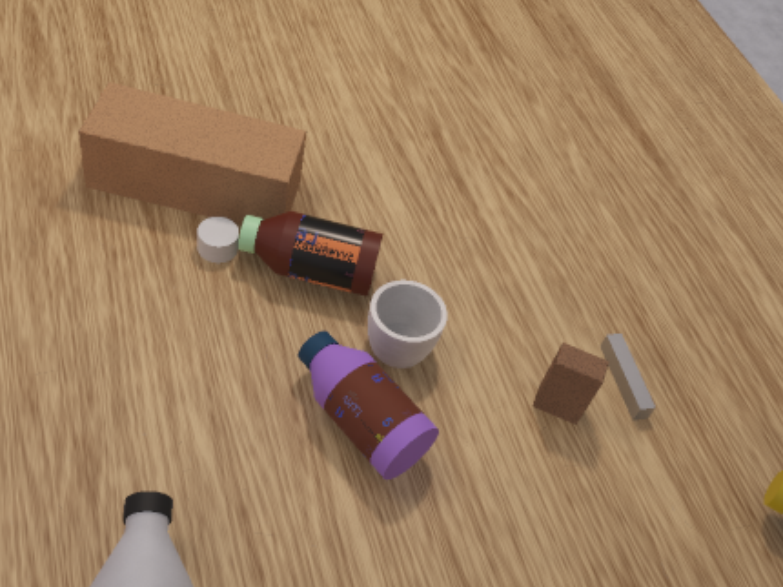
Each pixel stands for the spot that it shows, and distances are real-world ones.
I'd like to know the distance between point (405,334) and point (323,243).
10.1 cm

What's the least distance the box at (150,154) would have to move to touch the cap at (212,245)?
1.5 cm

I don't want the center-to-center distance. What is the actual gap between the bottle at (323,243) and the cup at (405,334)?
1.4 cm

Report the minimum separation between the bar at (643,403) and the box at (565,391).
3.8 cm

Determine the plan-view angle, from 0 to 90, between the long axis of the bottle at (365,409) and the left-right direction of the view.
49 deg

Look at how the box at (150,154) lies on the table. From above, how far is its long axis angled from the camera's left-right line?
9 deg

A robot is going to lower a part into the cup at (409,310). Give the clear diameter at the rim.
5.2 cm

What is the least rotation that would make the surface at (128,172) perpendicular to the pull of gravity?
90 deg

